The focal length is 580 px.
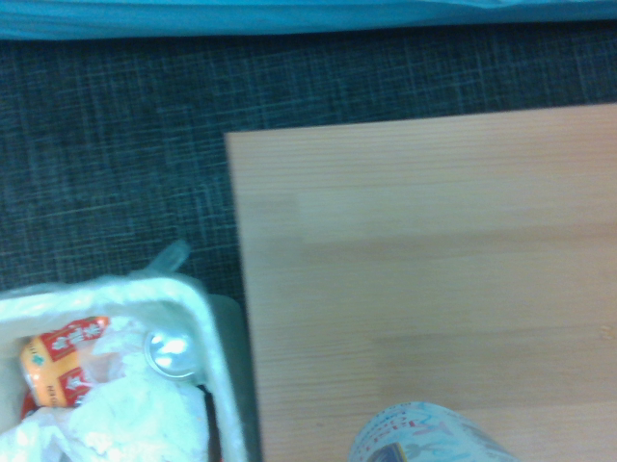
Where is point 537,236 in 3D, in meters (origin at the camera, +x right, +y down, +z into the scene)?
(0.122, 0.006, 0.317)

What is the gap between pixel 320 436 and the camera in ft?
1.040

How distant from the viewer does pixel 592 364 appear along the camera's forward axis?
1.039ft

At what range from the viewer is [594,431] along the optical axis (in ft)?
1.041

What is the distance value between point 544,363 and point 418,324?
0.229 ft

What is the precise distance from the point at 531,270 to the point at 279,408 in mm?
155

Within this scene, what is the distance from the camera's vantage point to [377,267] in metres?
0.317

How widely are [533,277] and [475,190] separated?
5.7 centimetres

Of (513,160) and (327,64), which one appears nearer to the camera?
(513,160)

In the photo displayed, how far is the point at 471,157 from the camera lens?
1.038 feet

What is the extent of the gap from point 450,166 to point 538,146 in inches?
1.88

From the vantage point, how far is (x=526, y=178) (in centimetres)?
31.6

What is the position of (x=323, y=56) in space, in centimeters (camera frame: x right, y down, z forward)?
(1.2, -15.1, 52.3)

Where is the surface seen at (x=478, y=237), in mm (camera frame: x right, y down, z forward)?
(91, 6, 317)

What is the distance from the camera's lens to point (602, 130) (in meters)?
0.316

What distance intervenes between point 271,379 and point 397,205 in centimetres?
11.8

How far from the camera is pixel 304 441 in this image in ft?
1.046

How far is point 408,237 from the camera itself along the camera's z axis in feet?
1.040

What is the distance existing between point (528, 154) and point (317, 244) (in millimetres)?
123

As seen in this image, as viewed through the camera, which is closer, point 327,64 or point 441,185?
point 441,185
